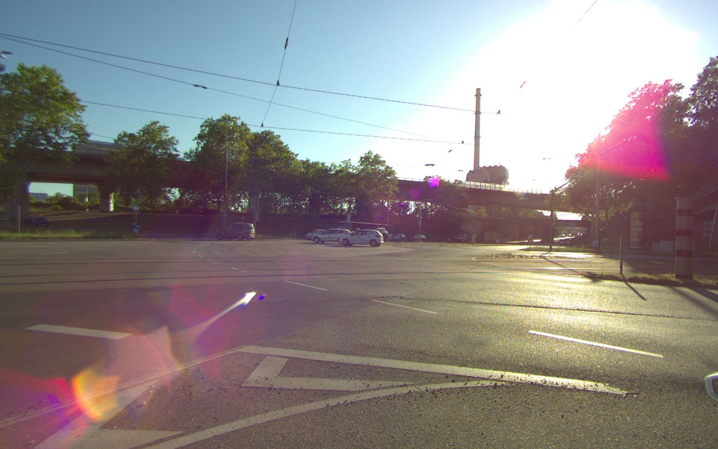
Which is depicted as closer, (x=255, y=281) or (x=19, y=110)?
(x=255, y=281)

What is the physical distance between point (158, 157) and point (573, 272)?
2514 inches

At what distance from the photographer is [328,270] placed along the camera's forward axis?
1164 cm

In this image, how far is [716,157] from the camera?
49380 millimetres

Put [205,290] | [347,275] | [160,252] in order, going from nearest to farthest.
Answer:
1. [205,290]
2. [347,275]
3. [160,252]

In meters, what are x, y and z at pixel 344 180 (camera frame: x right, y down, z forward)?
(-3.08, -9.06, 80.06)

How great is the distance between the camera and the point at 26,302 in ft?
20.5

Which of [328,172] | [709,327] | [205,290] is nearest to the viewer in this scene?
[709,327]

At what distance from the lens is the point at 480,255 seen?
18.6m

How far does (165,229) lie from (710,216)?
225 ft

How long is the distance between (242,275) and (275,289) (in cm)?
223

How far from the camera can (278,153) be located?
62731 millimetres

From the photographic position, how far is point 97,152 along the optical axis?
7055cm

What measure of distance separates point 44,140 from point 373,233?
1425 inches

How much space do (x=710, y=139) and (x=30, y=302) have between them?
57896 millimetres

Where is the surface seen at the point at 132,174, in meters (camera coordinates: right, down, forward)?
(-36.04, -7.63, 59.91)

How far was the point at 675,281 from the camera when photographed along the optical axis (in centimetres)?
1086

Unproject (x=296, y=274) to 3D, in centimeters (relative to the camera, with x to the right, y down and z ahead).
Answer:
(-170, 132, 1023)

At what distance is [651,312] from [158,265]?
1270 centimetres

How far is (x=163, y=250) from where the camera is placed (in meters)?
18.1

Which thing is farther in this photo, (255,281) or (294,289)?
(255,281)

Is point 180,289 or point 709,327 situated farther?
point 180,289

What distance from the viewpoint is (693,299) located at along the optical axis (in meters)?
8.09
